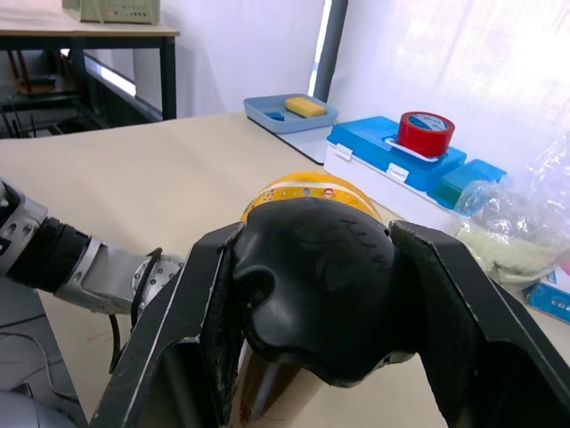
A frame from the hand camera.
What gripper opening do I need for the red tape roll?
Roughly 9.0 cm.

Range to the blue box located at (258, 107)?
Roughly 89.8 cm.

